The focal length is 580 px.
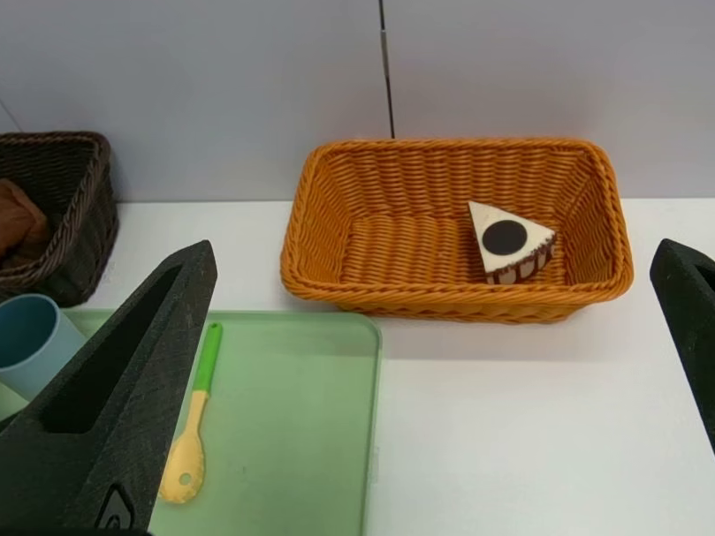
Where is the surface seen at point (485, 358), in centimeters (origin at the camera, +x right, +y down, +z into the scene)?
(11.8, 8.4, 51.9)

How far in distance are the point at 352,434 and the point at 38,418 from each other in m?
0.430

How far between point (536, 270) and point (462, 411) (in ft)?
0.496

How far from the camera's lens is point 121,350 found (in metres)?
0.090

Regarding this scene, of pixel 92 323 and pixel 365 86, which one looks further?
pixel 92 323

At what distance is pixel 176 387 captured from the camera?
99 millimetres

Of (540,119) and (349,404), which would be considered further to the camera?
(540,119)

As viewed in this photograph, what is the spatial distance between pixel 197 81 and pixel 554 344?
0.423 metres

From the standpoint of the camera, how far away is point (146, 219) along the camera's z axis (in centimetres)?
69.8

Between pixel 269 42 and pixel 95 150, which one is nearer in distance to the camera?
pixel 269 42

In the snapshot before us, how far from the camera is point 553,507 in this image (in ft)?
1.408

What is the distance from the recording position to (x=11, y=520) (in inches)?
2.43

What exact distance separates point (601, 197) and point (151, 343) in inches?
19.89

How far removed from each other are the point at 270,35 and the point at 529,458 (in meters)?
0.427

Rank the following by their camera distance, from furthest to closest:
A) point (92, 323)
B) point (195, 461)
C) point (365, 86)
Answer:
point (92, 323), point (365, 86), point (195, 461)

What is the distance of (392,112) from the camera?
570 mm

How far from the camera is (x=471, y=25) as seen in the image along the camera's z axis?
1.603 ft

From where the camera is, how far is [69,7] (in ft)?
1.704

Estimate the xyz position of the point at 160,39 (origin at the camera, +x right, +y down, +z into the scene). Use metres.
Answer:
(-0.179, -0.208, 0.534)

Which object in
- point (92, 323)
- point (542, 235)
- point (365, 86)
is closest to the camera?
point (542, 235)

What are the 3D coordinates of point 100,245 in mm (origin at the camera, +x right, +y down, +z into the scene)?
(-279, -24, 636)

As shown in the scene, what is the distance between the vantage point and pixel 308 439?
48.8cm

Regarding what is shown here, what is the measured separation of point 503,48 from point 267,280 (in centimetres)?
32.3
